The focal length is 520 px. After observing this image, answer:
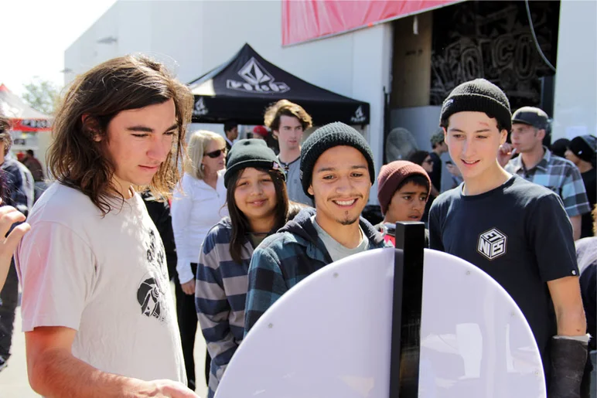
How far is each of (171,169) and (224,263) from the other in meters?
0.63

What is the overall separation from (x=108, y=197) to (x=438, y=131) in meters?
6.67

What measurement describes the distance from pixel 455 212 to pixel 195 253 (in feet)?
7.17

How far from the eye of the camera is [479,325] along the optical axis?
3.20 ft

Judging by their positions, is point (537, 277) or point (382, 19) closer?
point (537, 277)

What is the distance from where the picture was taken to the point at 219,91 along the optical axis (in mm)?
8336

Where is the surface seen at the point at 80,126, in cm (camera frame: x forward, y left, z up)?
(146, 62, 21)

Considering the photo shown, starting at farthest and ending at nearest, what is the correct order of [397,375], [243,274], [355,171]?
[243,274] > [355,171] > [397,375]

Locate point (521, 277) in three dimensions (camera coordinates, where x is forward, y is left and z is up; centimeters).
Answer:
(192, -83, -29)

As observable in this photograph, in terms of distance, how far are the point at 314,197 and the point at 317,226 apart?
13 centimetres

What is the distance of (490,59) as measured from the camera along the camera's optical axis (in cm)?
1080

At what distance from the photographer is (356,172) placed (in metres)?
1.70

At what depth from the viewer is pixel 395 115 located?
11508 mm

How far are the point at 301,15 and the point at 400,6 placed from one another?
358 cm

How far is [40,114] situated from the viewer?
13438mm

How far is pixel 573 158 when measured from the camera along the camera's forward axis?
504 cm

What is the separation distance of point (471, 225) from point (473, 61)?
9.86 metres

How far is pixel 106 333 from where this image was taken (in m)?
1.33

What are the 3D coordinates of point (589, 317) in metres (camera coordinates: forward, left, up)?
(2.65, -1.49, -0.61)

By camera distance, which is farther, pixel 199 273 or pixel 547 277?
pixel 199 273

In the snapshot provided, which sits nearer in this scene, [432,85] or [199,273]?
[199,273]

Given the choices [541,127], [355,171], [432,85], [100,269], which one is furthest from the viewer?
[432,85]

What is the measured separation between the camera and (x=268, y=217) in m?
2.56
